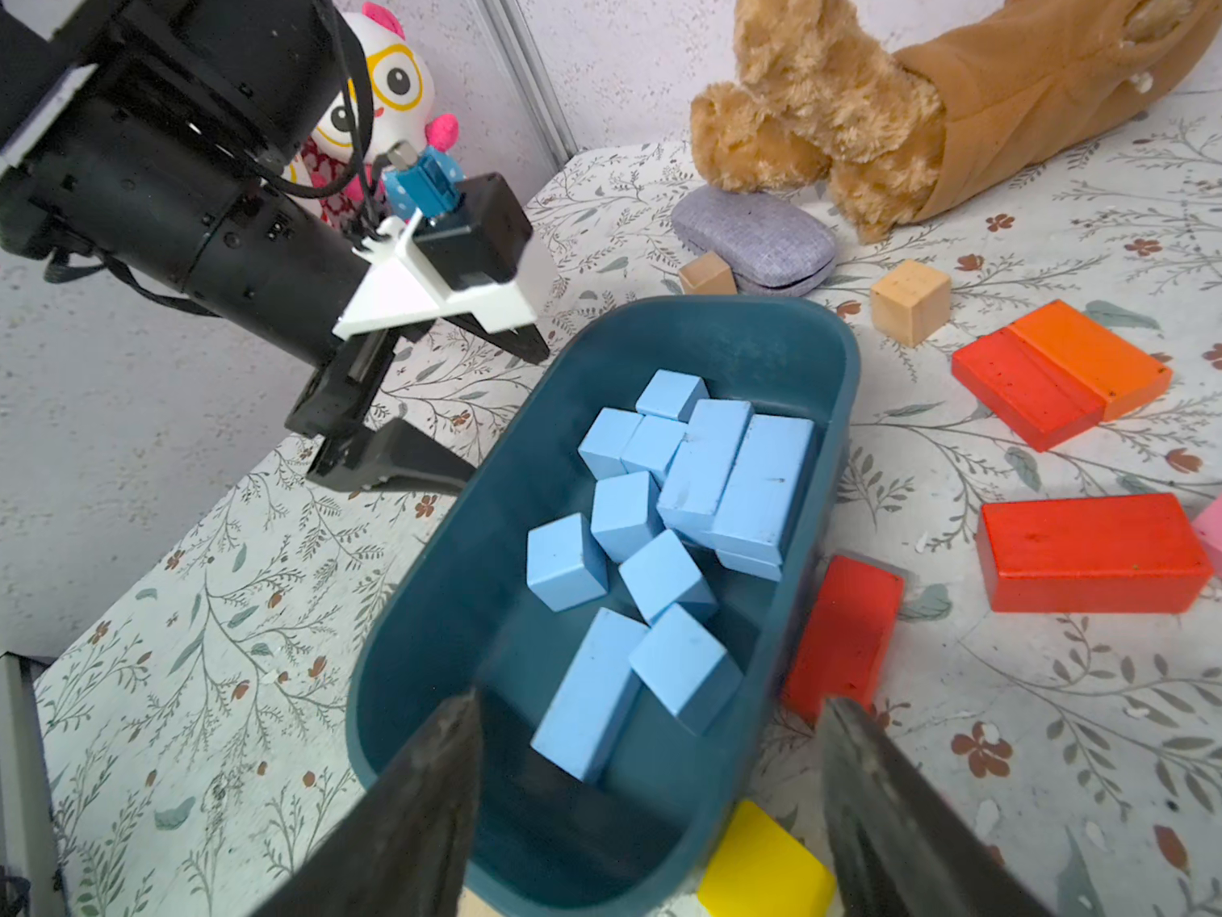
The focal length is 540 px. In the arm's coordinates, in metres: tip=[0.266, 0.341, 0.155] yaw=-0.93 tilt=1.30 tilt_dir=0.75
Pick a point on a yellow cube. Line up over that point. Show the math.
Yellow cube: pixel (766, 878)
Spot straight below the gripper: (790, 860)
Error right in the image: about -0.009 m
Error up in the image: about -0.003 m
Image right, in the arm's axes = (cos(yaw), sin(yaw)) = (cos(-0.93), sin(-0.93)) = (0.598, -0.802)
Image up, in the arm's axes = (-sin(yaw), cos(yaw)) = (0.802, 0.598)
Move = error right * image right + error up * image up = -0.009 * (0.598, -0.802) + (-0.003) * (0.802, 0.598) = (-0.008, 0.005) m
Goal = tip + move = (0.266, 0.341) + (-0.008, 0.005) = (0.258, 0.346) m
Length of the move = sqrt((-0.008)^2 + 0.005^2) = 0.009 m
Already lined up (within 0.02 m)? 0.009 < 0.02, so yes
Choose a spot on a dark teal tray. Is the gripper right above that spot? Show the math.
Dark teal tray: pixel (578, 847)
Spot straight below the gripper: (790, 860)
Error right in the image: about -0.080 m
Error up in the image: about 0.010 m
Image right, in the arm's axes = (cos(yaw), sin(yaw)) = (cos(-0.93), sin(-0.93)) = (0.598, -0.802)
Image up, in the arm's axes = (-sin(yaw), cos(yaw)) = (0.802, 0.598)
Move = error right * image right + error up * image up = -0.080 * (0.598, -0.802) + 0.010 * (0.802, 0.598) = (-0.040, 0.070) m
Goal = tip + move = (0.266, 0.341) + (-0.040, 0.070) = (0.226, 0.411) m
Length of the move = sqrt((-0.040)^2 + 0.070^2) = 0.081 m
Lined up (within 0.02 m)? 0.081 >= 0.02, so no
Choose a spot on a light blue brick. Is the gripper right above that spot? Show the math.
Light blue brick: pixel (588, 709)
Spot straight below the gripper: (790, 860)
Error right in the image: about -0.072 m
Error up in the image: about 0.049 m
Image right, in the arm's axes = (cos(yaw), sin(yaw)) = (cos(-0.93), sin(-0.93)) = (0.598, -0.802)
Image up, in the arm's axes = (-sin(yaw), cos(yaw)) = (0.802, 0.598)
Move = error right * image right + error up * image up = -0.072 * (0.598, -0.802) + 0.049 * (0.802, 0.598) = (-0.004, 0.087) m
Goal = tip + move = (0.266, 0.341) + (-0.004, 0.087) = (0.262, 0.428) m
Length of the move = sqrt((-0.004)^2 + 0.087^2) = 0.087 m
Lined up (within 0.02 m)? 0.087 >= 0.02, so no
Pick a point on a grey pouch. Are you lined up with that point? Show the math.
Grey pouch: pixel (777, 249)
Spot straight below the gripper: (790, 860)
Error right in the image: about 0.049 m (as if seen from straight overhead; perspective puts the point's pixel left of the landing spot)
Error up in the image: about 0.290 m
Image right, in the arm's axes = (cos(yaw), sin(yaw)) = (cos(-0.93), sin(-0.93)) = (0.598, -0.802)
Image up, in the arm's axes = (-sin(yaw), cos(yaw)) = (0.802, 0.598)
Move = error right * image right + error up * image up = 0.049 * (0.598, -0.802) + 0.290 * (0.802, 0.598) = (0.262, 0.134) m
Goal = tip + move = (0.266, 0.341) + (0.262, 0.134) = (0.528, 0.475) m
Length of the move = sqrt(0.262^2 + 0.134^2) = 0.294 m
Lined up (within 0.02 m)? 0.294 >= 0.02, so no
